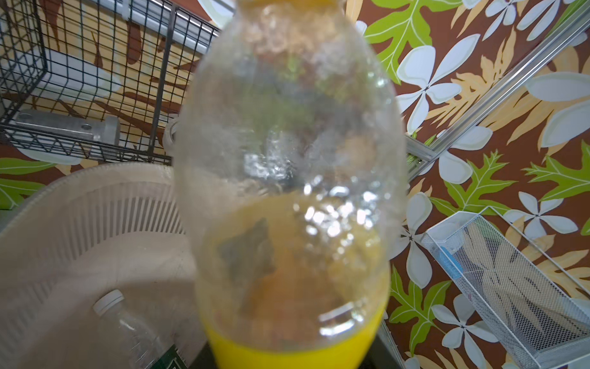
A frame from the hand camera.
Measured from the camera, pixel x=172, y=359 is 297 mm away.
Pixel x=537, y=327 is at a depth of 455 mm.
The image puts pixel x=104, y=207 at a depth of 204 mm.
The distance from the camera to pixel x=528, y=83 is 519 mm.
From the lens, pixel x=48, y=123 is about 197 mm away.
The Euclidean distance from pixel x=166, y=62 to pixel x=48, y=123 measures 131 mm.
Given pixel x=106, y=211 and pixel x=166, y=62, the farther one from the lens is pixel x=166, y=62.
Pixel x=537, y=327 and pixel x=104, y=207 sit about 773 mm from each other.
